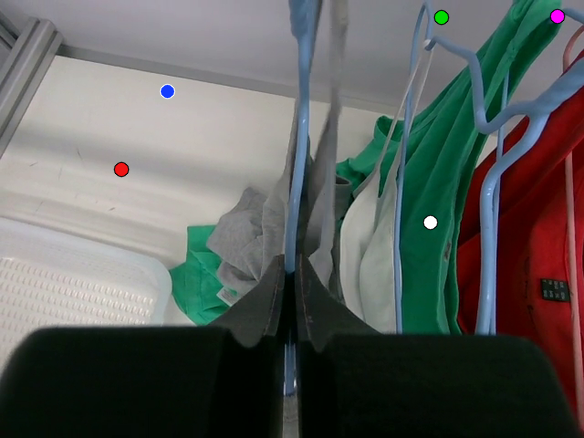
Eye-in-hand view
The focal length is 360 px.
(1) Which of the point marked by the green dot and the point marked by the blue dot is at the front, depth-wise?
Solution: The point marked by the green dot.
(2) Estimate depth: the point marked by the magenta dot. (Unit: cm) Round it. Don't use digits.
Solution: Twenty-one centimetres.
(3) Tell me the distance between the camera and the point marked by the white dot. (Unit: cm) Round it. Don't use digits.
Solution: Thirty-one centimetres.
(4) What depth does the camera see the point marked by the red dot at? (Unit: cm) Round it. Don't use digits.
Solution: Fifty-seven centimetres.
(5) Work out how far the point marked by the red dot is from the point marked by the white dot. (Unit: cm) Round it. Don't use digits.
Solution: Forty-nine centimetres.
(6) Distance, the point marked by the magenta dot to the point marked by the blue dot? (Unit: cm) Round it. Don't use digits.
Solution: Fifty-six centimetres.
